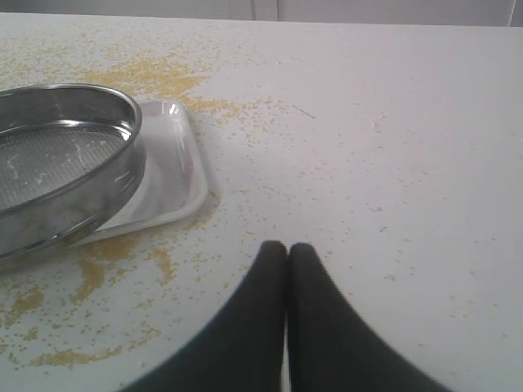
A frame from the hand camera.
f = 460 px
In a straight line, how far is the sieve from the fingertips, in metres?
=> 0.376 m
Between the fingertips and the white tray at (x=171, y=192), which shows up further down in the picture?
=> the fingertips
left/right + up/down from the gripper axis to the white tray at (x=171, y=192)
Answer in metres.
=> 0.095 m left, 0.097 m down
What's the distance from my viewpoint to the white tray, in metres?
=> 0.392 m
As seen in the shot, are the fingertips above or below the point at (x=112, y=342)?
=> above
